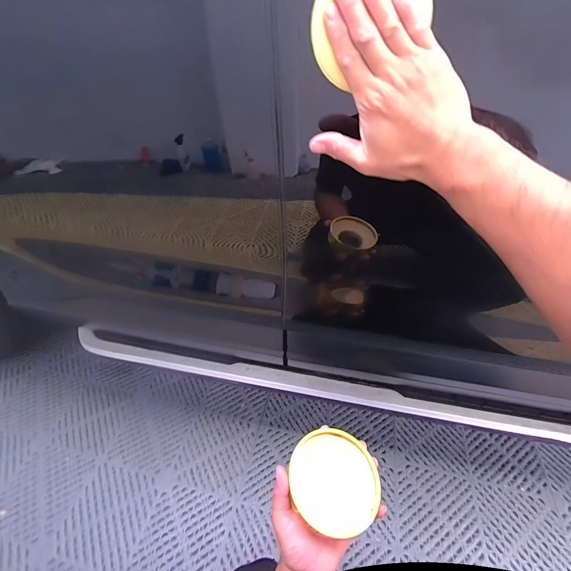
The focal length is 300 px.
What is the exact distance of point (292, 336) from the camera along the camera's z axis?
2.130ft

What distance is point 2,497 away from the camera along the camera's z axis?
0.75 meters

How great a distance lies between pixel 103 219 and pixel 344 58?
188.9 centimetres

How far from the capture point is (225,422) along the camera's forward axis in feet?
2.98

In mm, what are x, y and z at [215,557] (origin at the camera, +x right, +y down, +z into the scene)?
(-159, 612, 682)

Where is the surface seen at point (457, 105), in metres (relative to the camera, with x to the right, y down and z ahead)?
(0.155, -0.161, 0.272)

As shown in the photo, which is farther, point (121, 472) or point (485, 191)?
point (121, 472)

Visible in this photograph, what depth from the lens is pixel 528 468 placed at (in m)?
0.82

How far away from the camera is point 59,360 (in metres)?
1.05

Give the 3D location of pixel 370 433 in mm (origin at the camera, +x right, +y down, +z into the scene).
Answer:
(247, 430, 881)

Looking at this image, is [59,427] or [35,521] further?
[59,427]

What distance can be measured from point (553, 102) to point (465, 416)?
4.379 ft

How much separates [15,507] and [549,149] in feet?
7.22

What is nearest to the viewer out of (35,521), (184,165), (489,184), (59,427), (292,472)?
(489,184)

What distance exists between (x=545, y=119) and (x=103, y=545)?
206.2 cm

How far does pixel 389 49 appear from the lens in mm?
270

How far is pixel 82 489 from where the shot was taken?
0.78 m

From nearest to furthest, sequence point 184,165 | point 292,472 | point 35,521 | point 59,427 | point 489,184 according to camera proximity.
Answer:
point 489,184 < point 292,472 < point 35,521 < point 59,427 < point 184,165

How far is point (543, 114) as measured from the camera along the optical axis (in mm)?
1269

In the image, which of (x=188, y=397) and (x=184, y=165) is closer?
(x=188, y=397)

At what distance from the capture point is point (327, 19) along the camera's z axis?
27.6 cm

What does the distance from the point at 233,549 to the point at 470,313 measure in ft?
2.70

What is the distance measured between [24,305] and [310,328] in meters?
0.74
